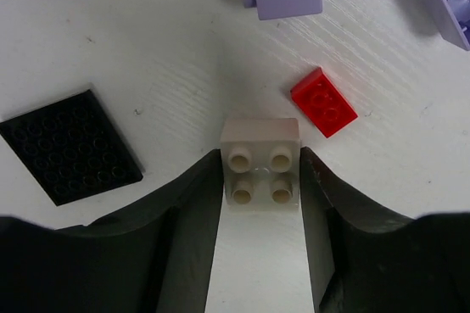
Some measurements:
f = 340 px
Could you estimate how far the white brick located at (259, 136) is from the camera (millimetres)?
134 mm
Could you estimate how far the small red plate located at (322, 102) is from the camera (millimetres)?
134 mm
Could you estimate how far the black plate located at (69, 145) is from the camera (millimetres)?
150 mm
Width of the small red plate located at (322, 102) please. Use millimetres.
16 mm
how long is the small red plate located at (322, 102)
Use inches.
1.0 in
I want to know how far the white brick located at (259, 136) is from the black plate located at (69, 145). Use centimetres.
8.8 cm
